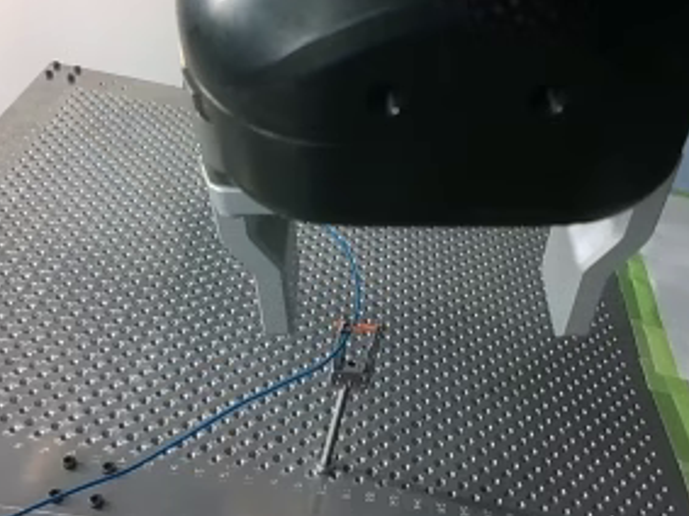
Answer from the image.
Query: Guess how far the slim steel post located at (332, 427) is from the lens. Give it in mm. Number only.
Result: 586
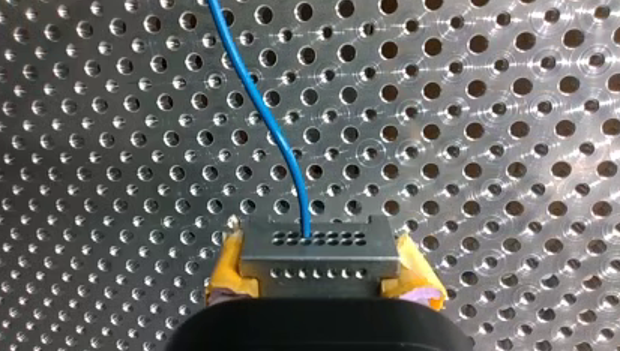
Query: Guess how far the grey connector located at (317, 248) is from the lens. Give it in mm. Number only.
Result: 129
